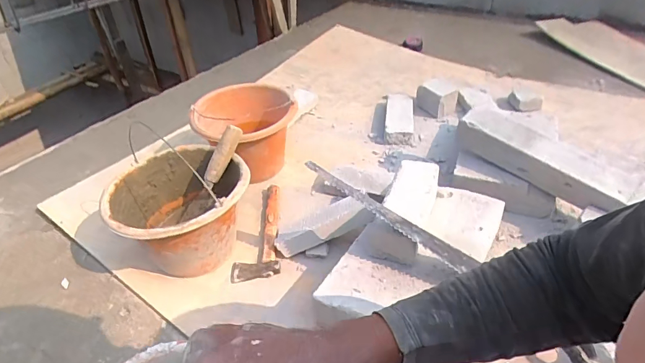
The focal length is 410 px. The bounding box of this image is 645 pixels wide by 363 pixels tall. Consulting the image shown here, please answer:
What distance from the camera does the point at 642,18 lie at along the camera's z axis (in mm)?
1791

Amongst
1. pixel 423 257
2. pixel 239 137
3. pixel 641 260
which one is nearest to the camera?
pixel 641 260

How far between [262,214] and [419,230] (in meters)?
0.41

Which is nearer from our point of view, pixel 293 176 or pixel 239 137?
pixel 239 137

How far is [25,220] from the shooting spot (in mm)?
1019

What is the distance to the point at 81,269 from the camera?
2.777 feet

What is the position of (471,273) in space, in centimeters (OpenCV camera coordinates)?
(13.8, 8.5, 37.6)

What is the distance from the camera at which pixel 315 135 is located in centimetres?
119.3

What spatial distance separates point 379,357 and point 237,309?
1.494 feet

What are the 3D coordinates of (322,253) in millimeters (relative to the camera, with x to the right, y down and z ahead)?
(-1, 140, 802)

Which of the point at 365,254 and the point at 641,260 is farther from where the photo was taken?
the point at 365,254

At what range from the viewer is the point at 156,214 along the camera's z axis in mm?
853

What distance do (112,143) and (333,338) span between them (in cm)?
118.0

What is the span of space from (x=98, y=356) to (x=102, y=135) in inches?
33.46

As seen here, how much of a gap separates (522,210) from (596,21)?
1476mm

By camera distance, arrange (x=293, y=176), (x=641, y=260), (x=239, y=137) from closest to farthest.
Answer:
1. (x=641, y=260)
2. (x=239, y=137)
3. (x=293, y=176)

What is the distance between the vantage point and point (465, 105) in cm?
127.6

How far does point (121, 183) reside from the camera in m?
0.79

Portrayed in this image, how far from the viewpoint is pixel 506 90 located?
4.407 feet

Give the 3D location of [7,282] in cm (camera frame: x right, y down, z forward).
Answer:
(-63.9, 20.5, 82.8)

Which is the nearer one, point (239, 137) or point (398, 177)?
point (398, 177)

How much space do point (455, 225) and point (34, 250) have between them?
2.928ft

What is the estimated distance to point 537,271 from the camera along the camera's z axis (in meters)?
0.35
